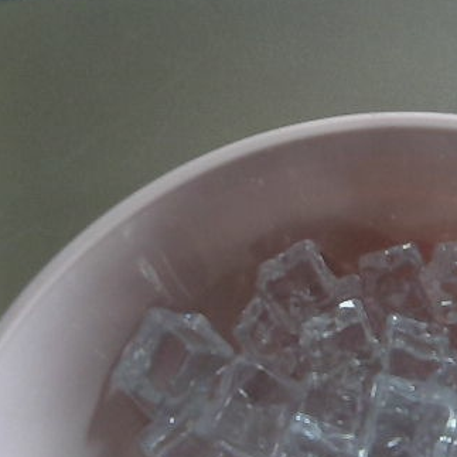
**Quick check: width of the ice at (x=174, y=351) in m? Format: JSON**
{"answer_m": 0.031}

